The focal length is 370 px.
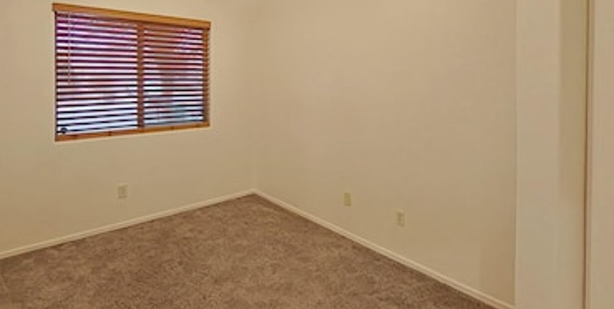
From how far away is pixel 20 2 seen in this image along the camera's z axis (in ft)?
8.07

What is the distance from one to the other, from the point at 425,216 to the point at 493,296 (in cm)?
58

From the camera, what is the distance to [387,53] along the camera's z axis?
2785 mm

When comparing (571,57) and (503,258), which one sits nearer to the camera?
(571,57)

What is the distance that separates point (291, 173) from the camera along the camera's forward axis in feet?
12.5

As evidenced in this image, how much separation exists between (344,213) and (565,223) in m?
2.17

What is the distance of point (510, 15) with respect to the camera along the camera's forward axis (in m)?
2.17

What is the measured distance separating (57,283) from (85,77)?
163 centimetres

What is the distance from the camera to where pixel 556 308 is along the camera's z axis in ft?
4.22

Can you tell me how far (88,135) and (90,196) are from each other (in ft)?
1.75

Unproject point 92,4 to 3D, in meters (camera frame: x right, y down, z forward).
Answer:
(-1.85, -1.28, 2.81)

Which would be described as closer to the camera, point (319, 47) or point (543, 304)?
point (543, 304)

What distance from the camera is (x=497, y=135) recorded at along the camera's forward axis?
7.66ft

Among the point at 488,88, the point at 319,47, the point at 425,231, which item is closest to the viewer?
the point at 488,88

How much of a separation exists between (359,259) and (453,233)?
71cm

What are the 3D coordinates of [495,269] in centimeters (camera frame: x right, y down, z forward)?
(108, 66, 244)

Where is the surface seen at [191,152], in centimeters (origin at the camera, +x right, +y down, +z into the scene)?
(-121, -4, 368)

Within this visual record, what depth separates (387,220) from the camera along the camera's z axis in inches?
118

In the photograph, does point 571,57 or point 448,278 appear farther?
point 448,278

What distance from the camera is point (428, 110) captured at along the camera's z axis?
262 cm

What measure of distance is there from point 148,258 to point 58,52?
5.96ft

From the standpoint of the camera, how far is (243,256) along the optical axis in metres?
2.87

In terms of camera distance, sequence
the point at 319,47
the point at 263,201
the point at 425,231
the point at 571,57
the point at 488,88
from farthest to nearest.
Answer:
1. the point at 263,201
2. the point at 319,47
3. the point at 425,231
4. the point at 488,88
5. the point at 571,57
